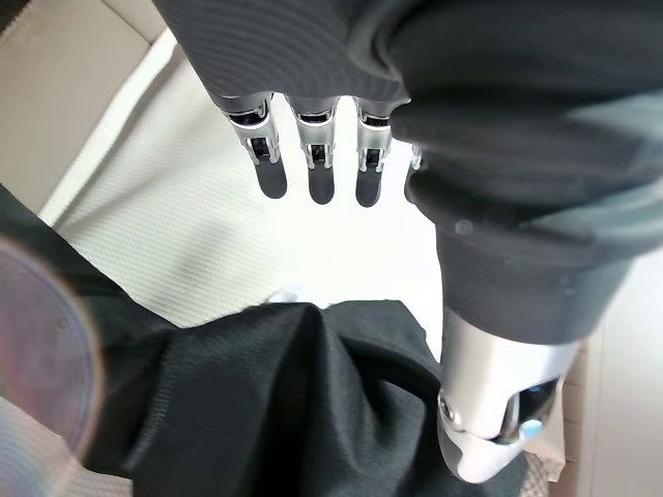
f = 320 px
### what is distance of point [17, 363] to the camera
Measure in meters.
0.197 m

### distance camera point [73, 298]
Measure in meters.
0.195 m

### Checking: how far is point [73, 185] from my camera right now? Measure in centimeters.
27.7 cm

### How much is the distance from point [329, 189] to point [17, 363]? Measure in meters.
0.217 m

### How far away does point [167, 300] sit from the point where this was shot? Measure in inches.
9.5 in

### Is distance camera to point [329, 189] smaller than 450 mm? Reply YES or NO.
YES

